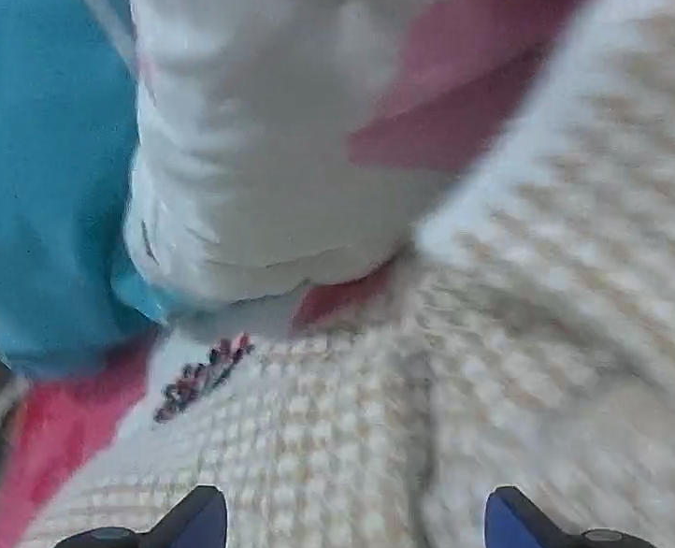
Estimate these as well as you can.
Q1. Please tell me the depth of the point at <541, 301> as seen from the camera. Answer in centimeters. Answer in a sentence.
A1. Seen from the camera, the point at <541, 301> lies at a depth of 18.6 cm.

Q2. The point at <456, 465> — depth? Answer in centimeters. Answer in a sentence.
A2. From where the picture was taken, the point at <456, 465> is about 20.3 cm away.

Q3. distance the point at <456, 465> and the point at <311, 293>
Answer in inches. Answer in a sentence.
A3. The vector from the point at <456, 465> to the point at <311, 293> has a length of 5.5 in.

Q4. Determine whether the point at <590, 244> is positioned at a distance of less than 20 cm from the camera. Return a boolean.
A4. true

